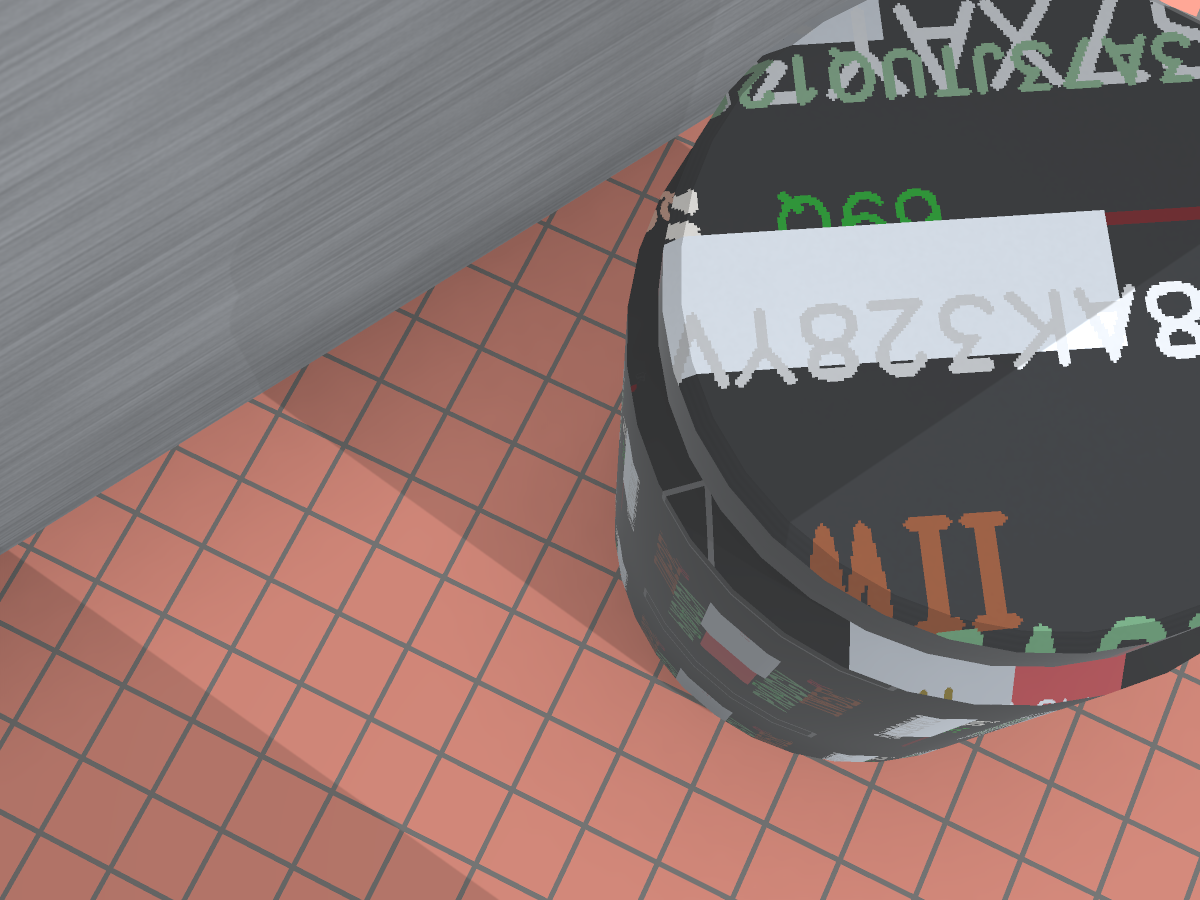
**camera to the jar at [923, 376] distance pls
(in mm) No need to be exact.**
162 mm

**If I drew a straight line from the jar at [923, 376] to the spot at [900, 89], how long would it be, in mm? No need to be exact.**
35 mm

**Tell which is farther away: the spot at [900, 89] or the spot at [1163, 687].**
The spot at [1163, 687]

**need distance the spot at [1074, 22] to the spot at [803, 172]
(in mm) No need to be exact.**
38 mm

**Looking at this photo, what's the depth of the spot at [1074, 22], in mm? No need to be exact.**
174 mm

